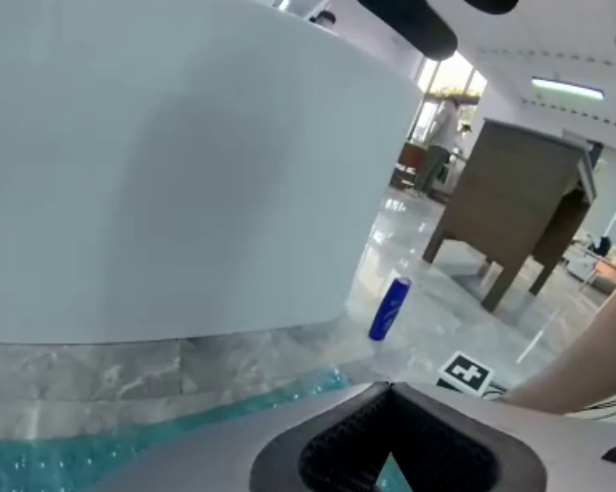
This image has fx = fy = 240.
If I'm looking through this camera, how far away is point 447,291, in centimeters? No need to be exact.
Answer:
~87 cm
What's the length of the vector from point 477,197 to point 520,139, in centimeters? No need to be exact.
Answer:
~31 cm
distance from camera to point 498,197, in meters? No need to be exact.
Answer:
~0.77 m
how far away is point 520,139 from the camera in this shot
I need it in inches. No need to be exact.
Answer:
~27 in
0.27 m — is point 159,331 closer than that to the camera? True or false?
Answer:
False
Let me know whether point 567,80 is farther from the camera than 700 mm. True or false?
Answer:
True
